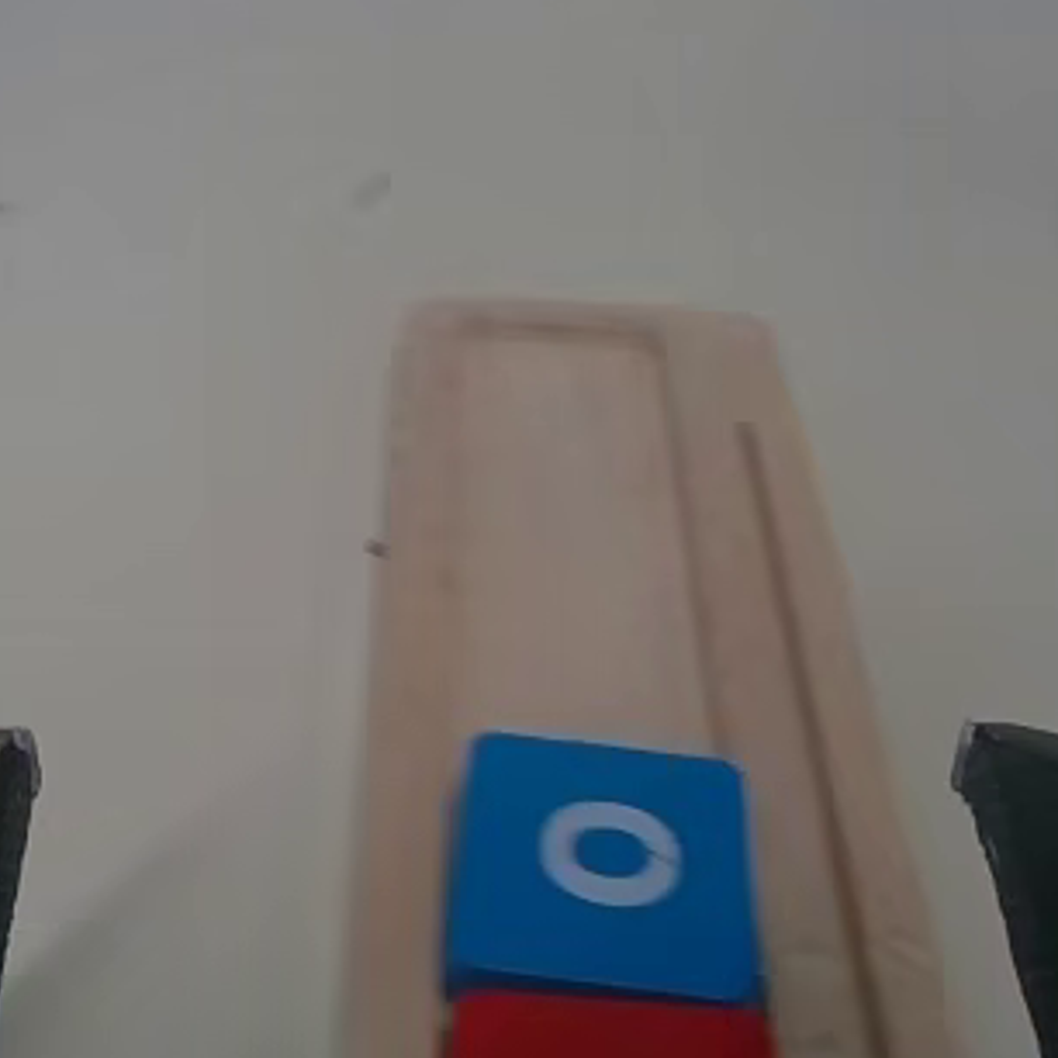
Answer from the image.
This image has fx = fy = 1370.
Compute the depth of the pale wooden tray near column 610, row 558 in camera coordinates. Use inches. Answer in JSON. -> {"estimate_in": 7.0}
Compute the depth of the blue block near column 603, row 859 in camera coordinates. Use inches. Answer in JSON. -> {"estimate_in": 5.0}
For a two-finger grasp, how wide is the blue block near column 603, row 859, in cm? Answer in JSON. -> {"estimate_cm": 2.8}
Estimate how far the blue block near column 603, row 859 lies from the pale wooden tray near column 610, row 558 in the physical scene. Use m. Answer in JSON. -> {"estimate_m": 0.059}
